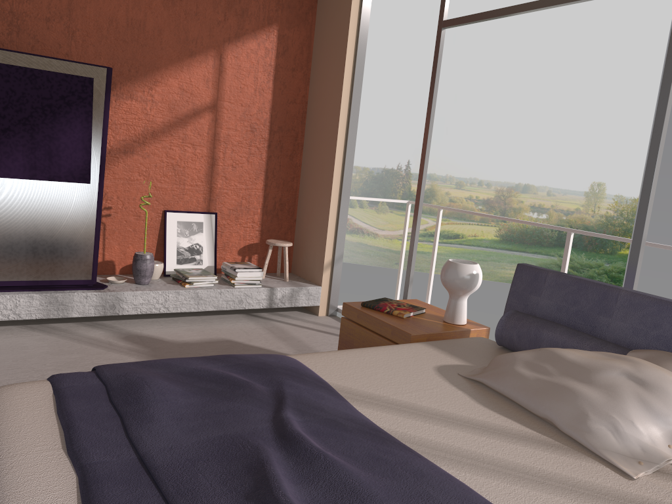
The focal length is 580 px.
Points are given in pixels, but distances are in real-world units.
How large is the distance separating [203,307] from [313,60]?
2.45m

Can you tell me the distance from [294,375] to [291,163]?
141 inches

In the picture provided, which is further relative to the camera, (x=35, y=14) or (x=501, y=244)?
(x=501, y=244)

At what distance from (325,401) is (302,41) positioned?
13.5 feet

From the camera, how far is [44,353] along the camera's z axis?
11.9 feet

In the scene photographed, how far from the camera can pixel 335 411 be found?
1829mm

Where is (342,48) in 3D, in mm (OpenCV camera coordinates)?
(58, -1717, 4903)

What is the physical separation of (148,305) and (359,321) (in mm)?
1896

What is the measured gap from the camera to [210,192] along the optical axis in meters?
5.05

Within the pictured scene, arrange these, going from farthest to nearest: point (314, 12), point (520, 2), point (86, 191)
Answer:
point (520, 2) > point (314, 12) > point (86, 191)

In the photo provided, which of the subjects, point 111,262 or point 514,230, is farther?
point 514,230

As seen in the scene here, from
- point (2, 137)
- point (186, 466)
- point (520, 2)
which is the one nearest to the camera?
point (186, 466)

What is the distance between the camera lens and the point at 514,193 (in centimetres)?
2121

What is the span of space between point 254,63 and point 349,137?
3.44 ft

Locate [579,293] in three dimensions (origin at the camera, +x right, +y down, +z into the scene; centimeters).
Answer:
(111, 19, 264)

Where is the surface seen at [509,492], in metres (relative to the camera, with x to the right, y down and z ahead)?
(0.45, 0.62, 1.50)

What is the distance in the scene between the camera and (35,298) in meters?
3.93

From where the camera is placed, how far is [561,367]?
6.83 feet

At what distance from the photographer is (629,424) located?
180cm

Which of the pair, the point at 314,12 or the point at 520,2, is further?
the point at 520,2

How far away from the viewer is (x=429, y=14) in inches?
816

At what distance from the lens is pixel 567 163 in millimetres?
20840

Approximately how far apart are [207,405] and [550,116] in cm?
2124
